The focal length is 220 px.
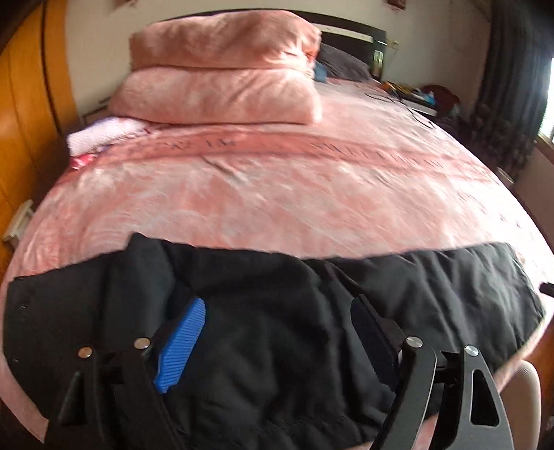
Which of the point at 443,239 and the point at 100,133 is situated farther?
the point at 100,133

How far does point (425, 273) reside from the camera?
0.219 m

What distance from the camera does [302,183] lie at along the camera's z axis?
375 mm

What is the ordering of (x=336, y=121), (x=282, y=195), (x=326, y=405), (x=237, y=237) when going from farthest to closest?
(x=336, y=121) > (x=282, y=195) > (x=237, y=237) > (x=326, y=405)

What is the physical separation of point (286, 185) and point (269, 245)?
0.130 metres

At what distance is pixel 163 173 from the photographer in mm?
385

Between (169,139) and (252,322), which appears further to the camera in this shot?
(169,139)

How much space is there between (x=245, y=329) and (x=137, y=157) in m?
0.470

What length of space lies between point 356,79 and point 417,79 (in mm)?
996

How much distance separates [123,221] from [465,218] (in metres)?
0.667

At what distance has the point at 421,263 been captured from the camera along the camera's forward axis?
0.758 ft

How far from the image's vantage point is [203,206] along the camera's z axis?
1.074 ft

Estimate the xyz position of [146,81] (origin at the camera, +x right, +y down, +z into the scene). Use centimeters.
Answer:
(-37.2, -41.9, 45.2)

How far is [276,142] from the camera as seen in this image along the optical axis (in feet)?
1.571

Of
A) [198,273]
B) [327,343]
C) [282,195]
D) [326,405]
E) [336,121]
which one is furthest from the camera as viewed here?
[336,121]

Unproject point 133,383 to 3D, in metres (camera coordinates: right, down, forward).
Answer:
(-0.044, 0.047, 0.043)

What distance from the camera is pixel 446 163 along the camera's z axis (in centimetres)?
53.7

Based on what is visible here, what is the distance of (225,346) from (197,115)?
0.566 m

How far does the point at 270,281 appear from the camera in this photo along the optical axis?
0.658ft

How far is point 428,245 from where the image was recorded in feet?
0.985

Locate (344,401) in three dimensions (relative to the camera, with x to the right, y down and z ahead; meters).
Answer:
(0.057, 0.148, 0.136)

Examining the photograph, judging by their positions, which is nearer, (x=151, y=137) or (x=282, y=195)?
(x=282, y=195)

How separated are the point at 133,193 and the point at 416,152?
73.3 cm
